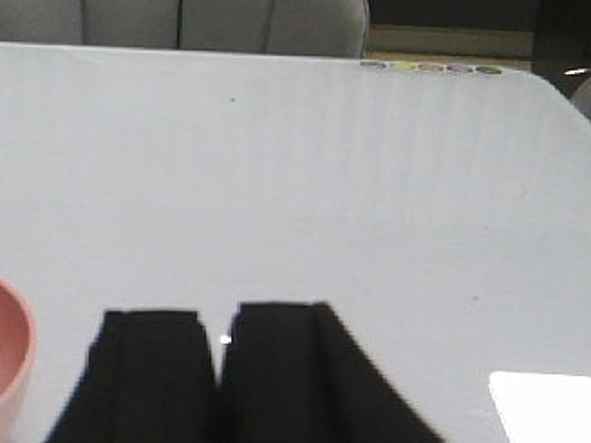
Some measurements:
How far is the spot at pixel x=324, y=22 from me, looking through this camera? Around 105.8 centimetres.
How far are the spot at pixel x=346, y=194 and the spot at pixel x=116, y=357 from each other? Around 52.0 centimetres.
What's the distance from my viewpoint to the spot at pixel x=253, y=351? Around 11.0 centimetres.
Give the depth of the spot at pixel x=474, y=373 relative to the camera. Around 45.7 centimetres.
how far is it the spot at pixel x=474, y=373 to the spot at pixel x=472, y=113 Around 36.7 centimetres.
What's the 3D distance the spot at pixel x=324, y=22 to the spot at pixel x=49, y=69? Around 38.7 centimetres.
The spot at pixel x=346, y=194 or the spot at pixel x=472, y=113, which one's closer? The spot at pixel x=346, y=194.
